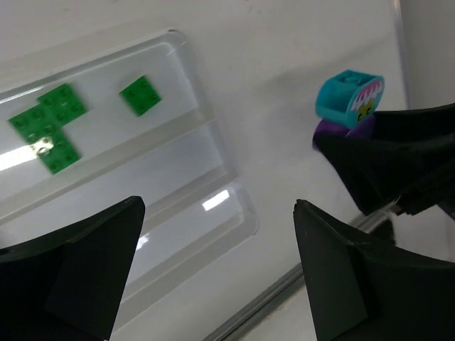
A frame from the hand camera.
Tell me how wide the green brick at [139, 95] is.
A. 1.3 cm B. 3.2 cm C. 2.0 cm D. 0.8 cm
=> B
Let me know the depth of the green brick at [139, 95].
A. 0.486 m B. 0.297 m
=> B
